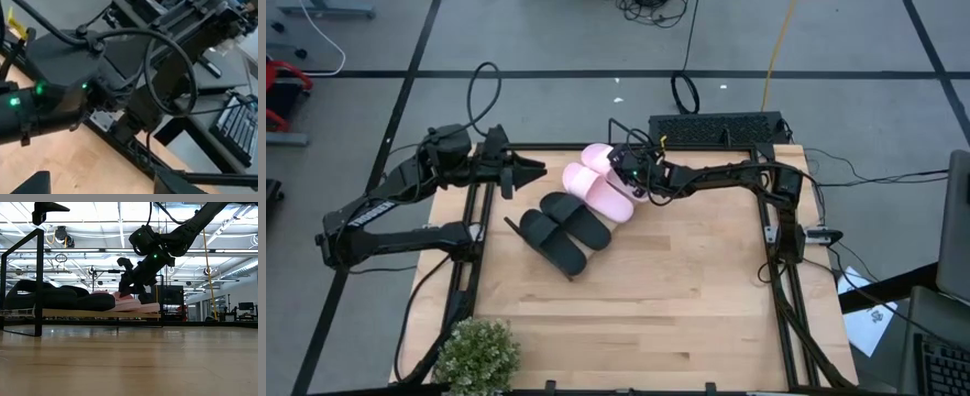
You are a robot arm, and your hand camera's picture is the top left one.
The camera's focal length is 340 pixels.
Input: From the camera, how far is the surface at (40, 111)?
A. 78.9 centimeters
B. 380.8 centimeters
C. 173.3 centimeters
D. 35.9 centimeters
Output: D
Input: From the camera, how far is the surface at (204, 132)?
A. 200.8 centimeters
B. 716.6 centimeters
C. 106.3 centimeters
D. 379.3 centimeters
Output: C
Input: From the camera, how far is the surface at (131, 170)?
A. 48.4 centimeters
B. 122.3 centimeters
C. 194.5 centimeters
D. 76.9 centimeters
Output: D
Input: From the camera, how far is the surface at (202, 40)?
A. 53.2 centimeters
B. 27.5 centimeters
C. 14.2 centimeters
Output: A
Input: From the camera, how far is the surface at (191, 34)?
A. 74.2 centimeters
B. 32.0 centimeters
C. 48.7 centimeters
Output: C
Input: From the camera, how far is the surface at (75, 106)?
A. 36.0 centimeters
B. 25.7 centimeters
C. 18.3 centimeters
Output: A
